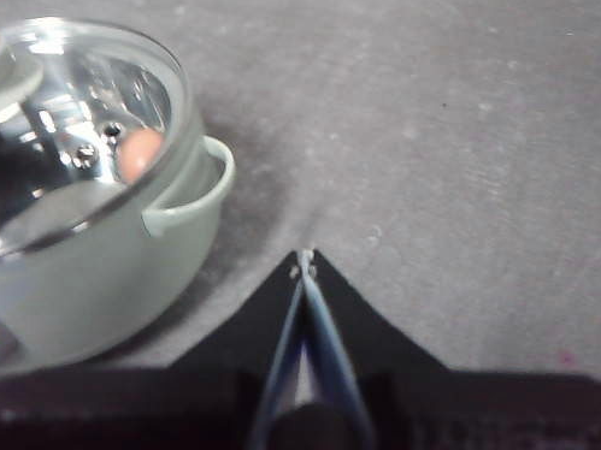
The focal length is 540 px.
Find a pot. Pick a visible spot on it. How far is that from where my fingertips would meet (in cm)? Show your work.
Where the fingertips would meet: pixel (304, 264), depth ≈ 13.4 cm
Pot: pixel (68, 235), depth ≈ 28.5 cm
Ahead = object depth - fingertip depth = 28.5 - 13.4 = 15.1 cm
Right of the fingertips ≈ -12.4 cm
Down from the fingertips ≈ 1.4 cm
Straight-line distance = sqrt(ahead^2 + right^2 + down^2) = sqrt(15.1^2 + (-12.4)^2 + 1.4^2) = 19.6 cm
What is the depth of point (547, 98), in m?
0.555
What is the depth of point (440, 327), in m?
0.385
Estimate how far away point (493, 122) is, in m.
0.534
